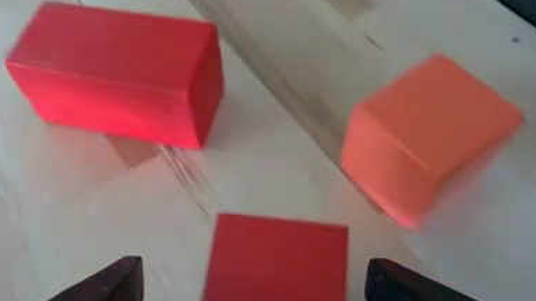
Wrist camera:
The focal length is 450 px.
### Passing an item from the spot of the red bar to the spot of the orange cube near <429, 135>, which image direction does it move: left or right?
right

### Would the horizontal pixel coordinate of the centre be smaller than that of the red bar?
no

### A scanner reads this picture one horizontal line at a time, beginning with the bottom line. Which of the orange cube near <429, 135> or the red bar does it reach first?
the orange cube

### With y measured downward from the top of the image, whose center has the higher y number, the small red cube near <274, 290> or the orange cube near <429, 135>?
the small red cube

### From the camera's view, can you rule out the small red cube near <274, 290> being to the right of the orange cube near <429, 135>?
yes

